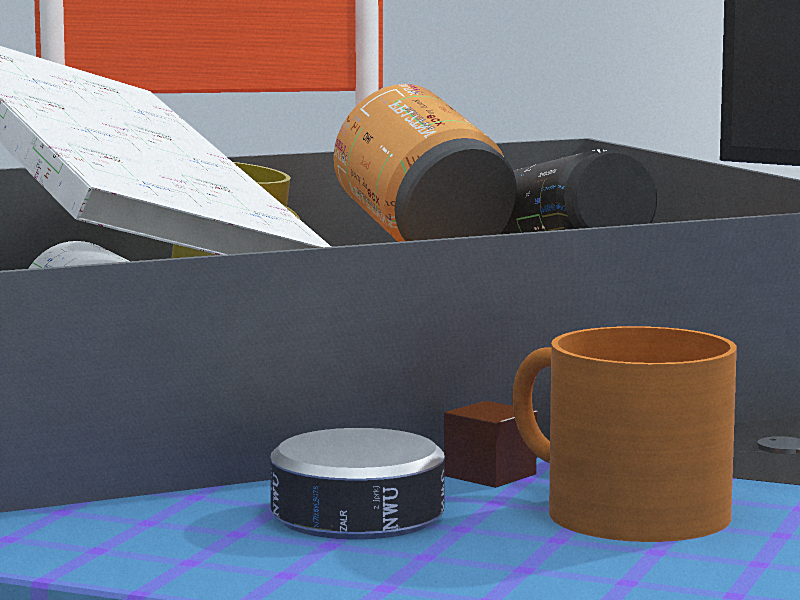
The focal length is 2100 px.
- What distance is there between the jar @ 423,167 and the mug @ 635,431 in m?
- They're about 0.364 m apart.
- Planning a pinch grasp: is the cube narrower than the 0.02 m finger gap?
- no
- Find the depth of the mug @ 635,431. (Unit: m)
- About 0.980 m.
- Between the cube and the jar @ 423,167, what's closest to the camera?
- The cube.
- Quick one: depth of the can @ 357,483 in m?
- 0.984 m from the camera.
